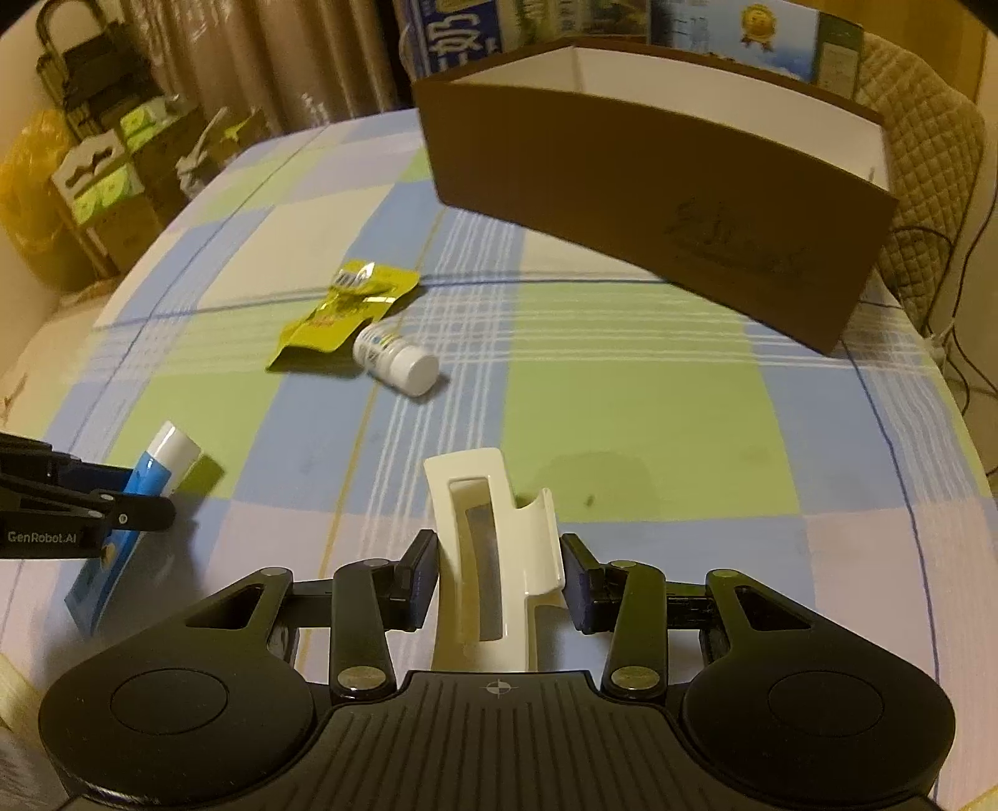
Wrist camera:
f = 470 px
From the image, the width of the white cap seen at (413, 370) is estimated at 2.6 cm.
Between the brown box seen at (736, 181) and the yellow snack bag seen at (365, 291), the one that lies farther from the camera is the yellow snack bag.
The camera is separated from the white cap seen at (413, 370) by 23.9 cm.
